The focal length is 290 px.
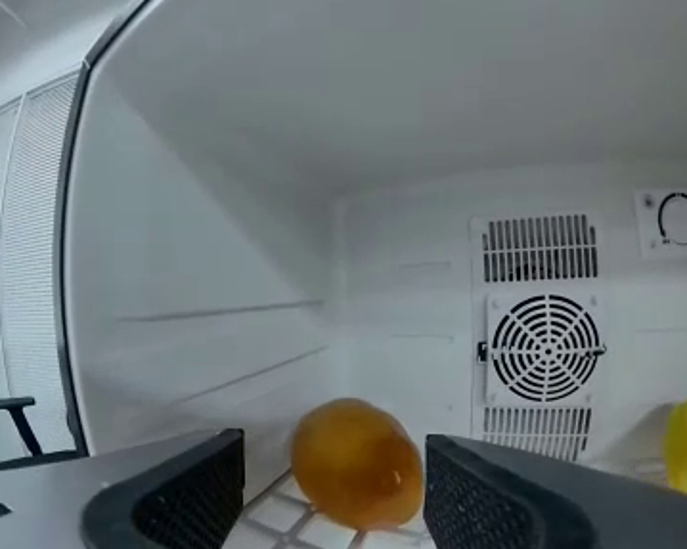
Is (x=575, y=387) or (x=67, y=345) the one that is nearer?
(x=67, y=345)

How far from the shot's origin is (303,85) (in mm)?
112

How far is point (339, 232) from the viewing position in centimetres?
25.5

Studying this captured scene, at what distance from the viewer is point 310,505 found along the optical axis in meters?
0.139

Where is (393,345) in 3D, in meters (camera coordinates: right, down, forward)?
(0.042, 0.059, 0.237)

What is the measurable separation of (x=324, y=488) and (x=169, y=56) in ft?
0.681

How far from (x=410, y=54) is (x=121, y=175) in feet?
0.405

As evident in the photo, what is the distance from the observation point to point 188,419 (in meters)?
0.117

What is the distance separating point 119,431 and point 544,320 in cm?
25.3

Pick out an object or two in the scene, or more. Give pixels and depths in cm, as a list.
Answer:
- orange food (360, 467): 12.2 cm

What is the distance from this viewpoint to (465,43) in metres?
0.088

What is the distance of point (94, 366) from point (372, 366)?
0.671 ft

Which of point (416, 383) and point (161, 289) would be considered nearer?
point (161, 289)

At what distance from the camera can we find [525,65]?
95 mm

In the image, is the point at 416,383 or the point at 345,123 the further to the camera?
the point at 416,383

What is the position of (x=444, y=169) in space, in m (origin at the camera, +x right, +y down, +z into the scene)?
(0.073, -0.076, 0.199)

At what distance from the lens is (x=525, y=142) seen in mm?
151

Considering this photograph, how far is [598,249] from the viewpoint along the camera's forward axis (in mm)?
173
